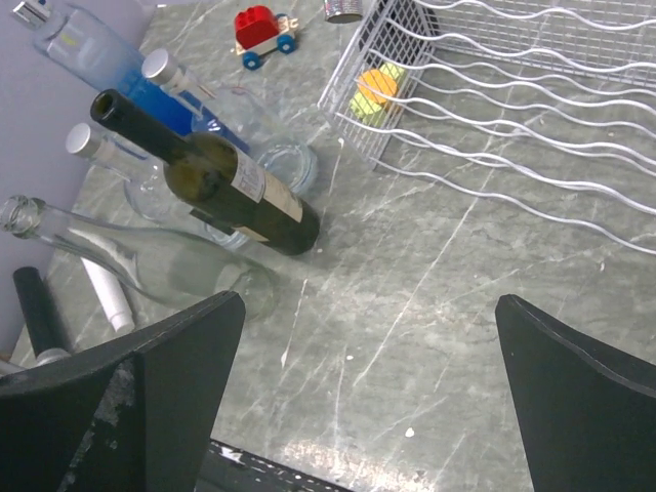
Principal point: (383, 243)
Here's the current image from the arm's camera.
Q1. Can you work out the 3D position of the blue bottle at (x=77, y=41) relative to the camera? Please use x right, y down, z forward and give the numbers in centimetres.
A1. [-30.2, -20.0, 43.4]

